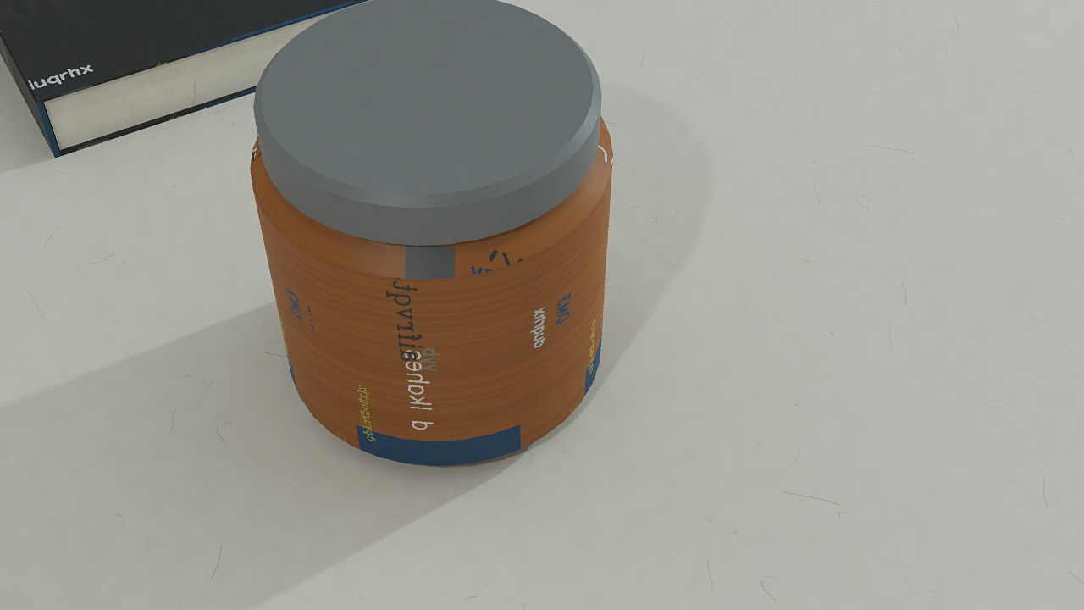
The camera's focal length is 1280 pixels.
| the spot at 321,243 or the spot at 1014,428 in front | the spot at 321,243 |
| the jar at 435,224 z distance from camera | 27.5 centimeters |
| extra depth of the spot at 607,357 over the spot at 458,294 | 8.0 centimeters |
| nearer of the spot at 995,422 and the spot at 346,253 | the spot at 346,253 |
